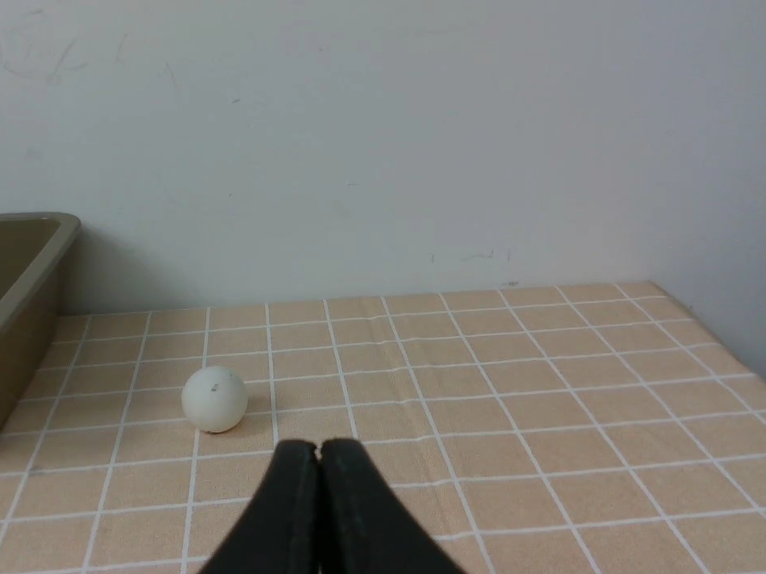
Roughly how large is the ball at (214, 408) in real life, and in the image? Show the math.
Real span: about 3.8 cm
Opposite edges: (214, 366), (214, 432)
Span in pixels = 432 - 366 = 66 px
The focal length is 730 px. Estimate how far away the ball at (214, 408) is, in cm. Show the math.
Depth = focal length * real span / span in pixels = 730 * 3.8 / 66 = 42.0 cm
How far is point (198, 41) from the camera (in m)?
0.518
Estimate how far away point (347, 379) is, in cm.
49.2
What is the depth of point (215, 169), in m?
0.559
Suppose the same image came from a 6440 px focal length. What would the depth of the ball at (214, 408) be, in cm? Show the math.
Depth = focal length * real span / span in pixels = 6440 * 3.8 / 66 = 370.8 cm
